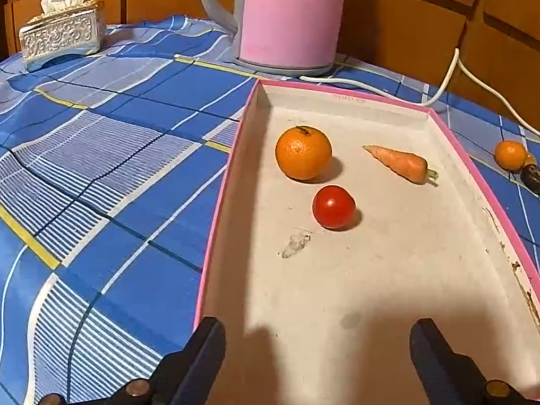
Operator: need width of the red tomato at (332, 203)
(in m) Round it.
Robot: 0.03
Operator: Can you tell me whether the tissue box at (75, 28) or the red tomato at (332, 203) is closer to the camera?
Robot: red tomato
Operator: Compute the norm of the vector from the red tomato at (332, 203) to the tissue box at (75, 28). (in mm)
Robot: 594
